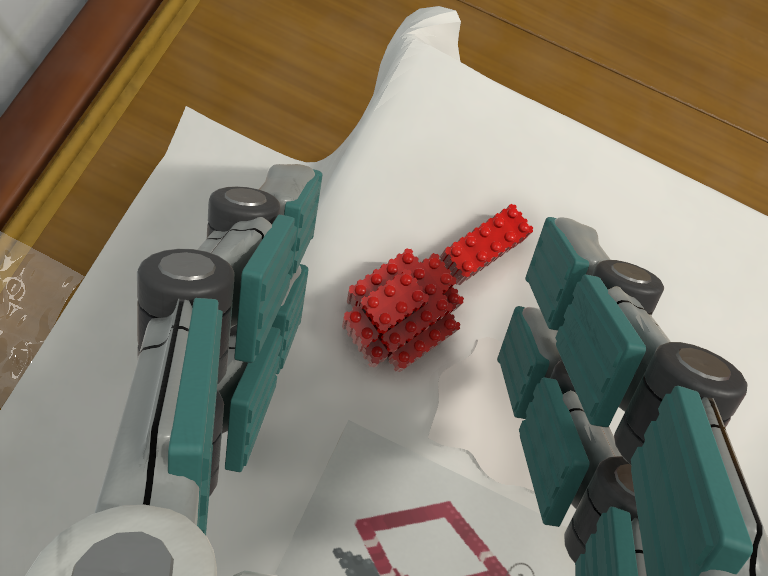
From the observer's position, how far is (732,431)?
197 millimetres

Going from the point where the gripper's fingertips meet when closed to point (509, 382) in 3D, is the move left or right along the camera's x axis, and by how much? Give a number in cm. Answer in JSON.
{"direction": "right", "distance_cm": 2.6}

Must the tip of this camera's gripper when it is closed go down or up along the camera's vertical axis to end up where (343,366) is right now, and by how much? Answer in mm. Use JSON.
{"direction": "down", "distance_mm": 21}

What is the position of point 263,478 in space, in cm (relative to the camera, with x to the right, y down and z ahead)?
(-3.7, 5.8, 17.8)

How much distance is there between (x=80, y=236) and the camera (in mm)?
472

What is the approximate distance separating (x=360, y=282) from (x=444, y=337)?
3.2cm

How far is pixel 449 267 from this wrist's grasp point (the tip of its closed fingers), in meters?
0.051

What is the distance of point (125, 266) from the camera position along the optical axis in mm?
469

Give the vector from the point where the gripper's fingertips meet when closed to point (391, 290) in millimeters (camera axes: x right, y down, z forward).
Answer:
(-6, -3, 23)

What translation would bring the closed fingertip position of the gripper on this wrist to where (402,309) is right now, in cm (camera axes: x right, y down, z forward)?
(-0.3, 0.2, 2.2)

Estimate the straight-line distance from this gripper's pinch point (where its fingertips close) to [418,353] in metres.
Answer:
0.037

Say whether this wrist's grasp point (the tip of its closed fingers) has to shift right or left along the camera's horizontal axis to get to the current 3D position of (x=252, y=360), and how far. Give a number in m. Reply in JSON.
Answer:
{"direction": "left", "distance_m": 0.032}

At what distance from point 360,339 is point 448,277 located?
33 millimetres

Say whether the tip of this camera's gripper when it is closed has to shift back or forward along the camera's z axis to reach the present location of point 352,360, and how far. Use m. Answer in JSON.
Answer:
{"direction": "forward", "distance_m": 0.041}

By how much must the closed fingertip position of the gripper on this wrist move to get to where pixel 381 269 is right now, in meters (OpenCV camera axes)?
(-0.009, -0.010, 0.032)

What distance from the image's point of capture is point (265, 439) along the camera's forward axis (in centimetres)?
18.1

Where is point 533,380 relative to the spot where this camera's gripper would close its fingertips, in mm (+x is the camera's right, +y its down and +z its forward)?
(29, 19, -1)

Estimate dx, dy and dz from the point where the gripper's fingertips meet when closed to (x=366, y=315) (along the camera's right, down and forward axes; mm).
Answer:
(-14, 4, 28)

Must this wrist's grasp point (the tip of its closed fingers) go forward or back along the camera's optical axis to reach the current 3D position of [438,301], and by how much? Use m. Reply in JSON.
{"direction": "forward", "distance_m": 0.030}

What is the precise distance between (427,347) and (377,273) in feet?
0.091
